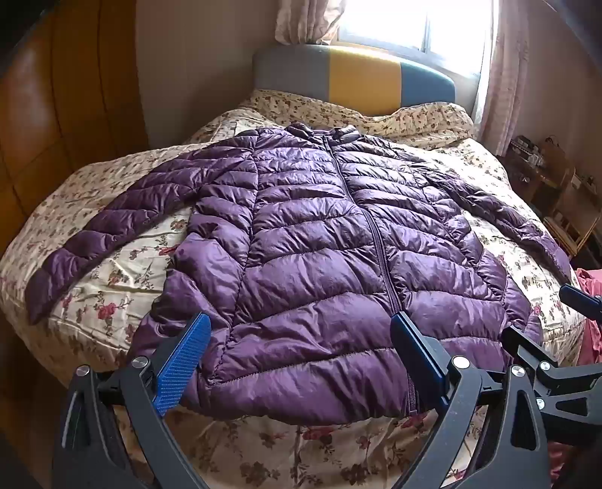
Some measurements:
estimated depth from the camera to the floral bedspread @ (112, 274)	22.4 cm
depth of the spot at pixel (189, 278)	18.1 cm
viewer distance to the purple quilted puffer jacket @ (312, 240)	23.2 cm
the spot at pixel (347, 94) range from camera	89.2 cm
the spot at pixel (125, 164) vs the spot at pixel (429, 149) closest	the spot at pixel (125, 164)
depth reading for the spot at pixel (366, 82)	85.3 cm
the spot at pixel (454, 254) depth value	24.4 cm
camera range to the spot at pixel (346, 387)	12.8 cm
